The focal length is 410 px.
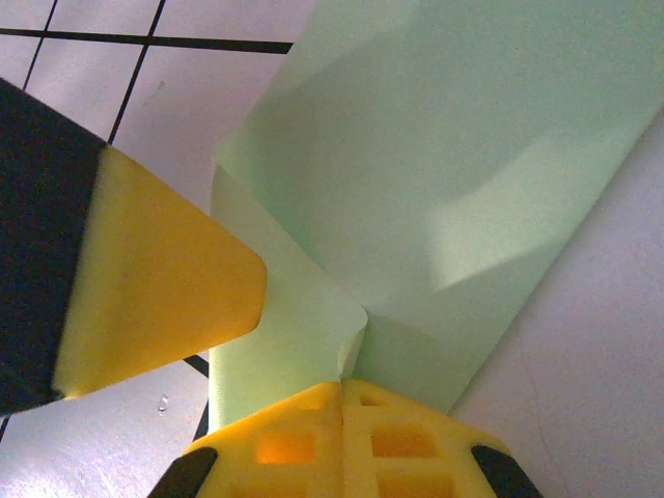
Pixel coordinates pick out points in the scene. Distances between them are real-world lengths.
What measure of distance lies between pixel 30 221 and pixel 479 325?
0.262 feet

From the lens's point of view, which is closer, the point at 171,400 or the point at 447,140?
the point at 447,140

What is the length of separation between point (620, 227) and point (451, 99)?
4.6 centimetres

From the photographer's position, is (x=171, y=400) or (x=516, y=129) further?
(x=171, y=400)

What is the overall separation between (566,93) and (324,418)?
3.21 inches

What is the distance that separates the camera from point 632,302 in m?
0.07

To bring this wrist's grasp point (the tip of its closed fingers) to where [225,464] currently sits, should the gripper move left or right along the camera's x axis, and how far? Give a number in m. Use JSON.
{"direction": "left", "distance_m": 0.018}

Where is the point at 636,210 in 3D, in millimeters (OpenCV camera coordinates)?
(57, -8, 76)

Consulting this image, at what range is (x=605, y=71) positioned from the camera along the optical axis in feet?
0.27

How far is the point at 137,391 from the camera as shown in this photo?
13.3 cm

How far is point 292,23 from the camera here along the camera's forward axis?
5.06 inches

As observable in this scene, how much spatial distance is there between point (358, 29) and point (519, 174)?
0.06m

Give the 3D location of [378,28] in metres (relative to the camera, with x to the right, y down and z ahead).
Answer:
(0.013, -0.062, 0.112)

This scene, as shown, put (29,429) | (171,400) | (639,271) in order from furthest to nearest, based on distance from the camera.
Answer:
1. (29,429)
2. (171,400)
3. (639,271)

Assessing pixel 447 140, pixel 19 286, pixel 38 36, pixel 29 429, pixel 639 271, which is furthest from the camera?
pixel 38 36

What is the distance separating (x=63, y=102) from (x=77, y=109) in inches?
0.61

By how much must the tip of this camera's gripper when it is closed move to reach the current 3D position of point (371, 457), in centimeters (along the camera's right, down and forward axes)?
(0.4, -0.4, -3.2)

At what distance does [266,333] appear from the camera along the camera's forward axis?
0.11 meters

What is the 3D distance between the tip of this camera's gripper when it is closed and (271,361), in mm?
22

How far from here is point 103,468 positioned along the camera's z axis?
0.14m

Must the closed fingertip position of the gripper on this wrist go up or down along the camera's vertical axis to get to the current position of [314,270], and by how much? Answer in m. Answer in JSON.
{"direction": "up", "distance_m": 0.030}

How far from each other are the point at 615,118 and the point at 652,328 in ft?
0.13

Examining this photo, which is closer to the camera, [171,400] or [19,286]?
[19,286]

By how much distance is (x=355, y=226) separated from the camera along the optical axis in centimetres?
10.4

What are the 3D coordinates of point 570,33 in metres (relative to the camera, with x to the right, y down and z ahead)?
(0.051, -0.047, 0.087)

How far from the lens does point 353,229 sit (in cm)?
10.4

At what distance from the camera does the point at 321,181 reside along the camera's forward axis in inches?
4.41
